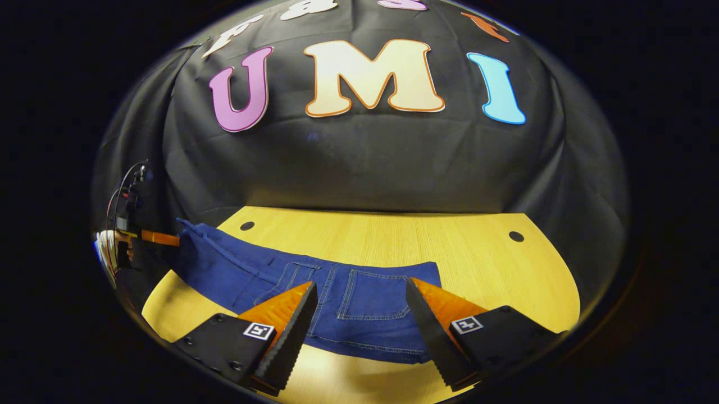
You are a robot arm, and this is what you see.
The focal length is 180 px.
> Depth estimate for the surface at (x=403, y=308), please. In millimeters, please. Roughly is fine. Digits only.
262
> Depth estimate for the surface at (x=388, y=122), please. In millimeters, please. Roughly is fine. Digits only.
444
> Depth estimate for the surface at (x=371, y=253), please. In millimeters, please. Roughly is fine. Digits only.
431
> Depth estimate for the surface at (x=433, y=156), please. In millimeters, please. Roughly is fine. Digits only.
482
